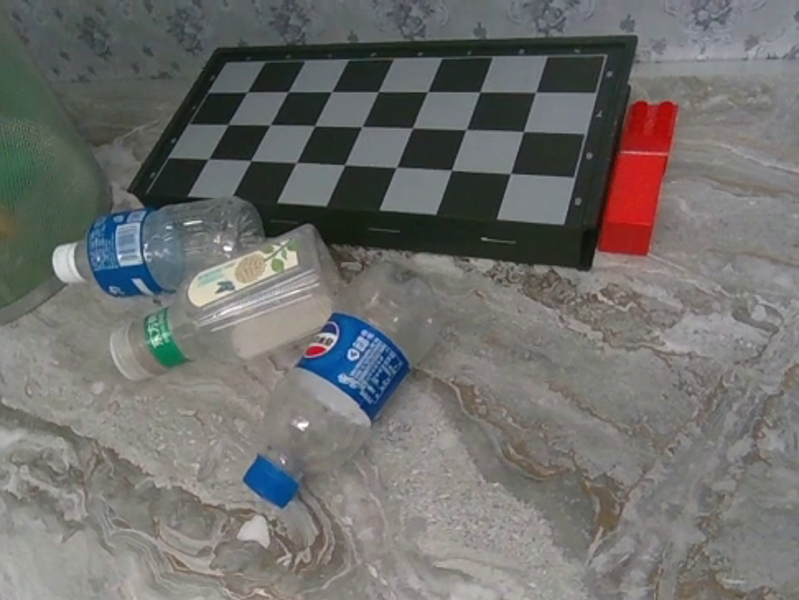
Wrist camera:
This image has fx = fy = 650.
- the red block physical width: 29 mm
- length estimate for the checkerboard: 353 mm
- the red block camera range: 409 mm
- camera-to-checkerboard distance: 461 mm
